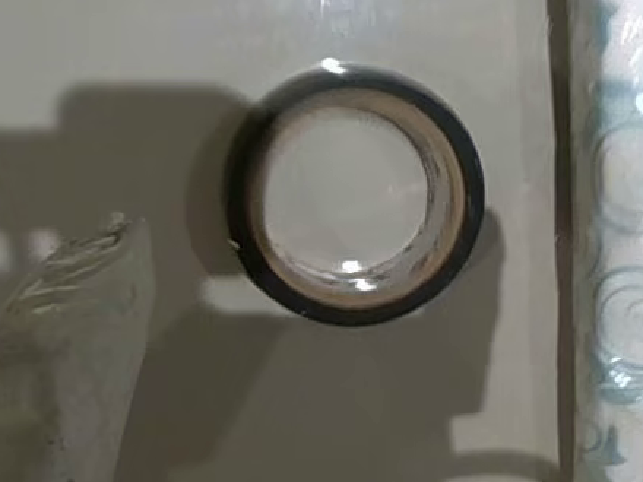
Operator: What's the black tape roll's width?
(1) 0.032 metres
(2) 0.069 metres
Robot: (2) 0.069 metres
